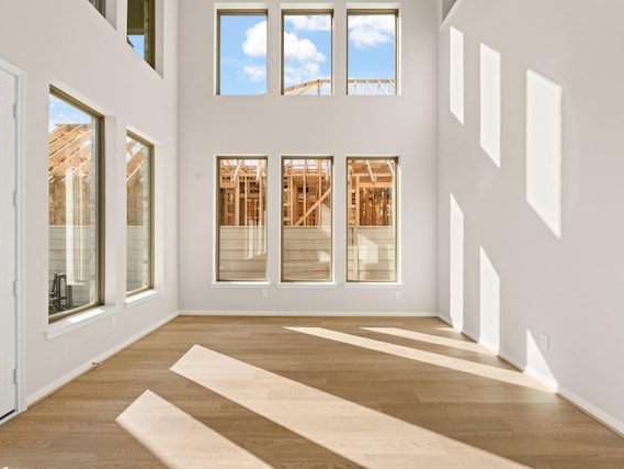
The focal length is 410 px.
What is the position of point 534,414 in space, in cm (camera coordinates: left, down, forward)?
(-142, 115, 264)

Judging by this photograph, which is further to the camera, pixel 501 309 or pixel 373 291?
pixel 373 291

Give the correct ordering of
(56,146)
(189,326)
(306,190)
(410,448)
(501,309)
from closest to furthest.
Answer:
(410,448), (56,146), (501,309), (189,326), (306,190)

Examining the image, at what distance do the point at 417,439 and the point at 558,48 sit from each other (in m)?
2.84

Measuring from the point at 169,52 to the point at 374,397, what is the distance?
4.93 metres

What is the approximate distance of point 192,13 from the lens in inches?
227

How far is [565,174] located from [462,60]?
2.49 m

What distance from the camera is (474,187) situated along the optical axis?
174 inches

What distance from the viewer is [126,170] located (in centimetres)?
430

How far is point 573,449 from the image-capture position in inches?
87.0

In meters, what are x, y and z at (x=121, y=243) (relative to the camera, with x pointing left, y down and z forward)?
(1.90, 0.09, 4.08)

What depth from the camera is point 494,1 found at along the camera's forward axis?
395cm

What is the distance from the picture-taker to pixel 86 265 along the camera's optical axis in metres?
3.74

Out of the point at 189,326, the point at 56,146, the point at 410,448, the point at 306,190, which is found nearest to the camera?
the point at 410,448

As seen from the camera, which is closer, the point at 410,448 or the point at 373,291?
the point at 410,448

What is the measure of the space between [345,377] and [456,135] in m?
3.20

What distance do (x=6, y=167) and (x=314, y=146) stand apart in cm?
392

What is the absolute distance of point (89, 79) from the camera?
3.47 metres

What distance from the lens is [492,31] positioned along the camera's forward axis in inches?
157

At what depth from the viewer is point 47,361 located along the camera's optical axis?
2.92m

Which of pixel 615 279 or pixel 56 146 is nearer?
pixel 615 279

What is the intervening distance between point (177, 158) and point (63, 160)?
2.48 metres

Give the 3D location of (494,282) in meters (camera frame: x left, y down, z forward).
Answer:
(-1.77, 0.47, 4.01)
